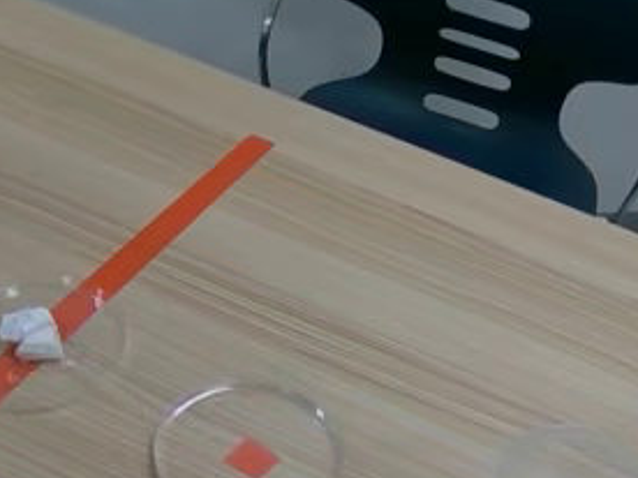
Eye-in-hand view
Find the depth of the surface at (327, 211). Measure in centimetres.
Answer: Depth: 60.3 centimetres.
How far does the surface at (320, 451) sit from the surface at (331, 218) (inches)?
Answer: About 7.5 inches.
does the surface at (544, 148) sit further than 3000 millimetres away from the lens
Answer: no
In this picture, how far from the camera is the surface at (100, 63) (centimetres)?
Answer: About 70.2 centimetres.
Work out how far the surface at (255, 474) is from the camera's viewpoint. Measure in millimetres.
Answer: Estimated at 432 millimetres.
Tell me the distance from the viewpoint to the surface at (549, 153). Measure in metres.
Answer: It's about 1.245 metres away.
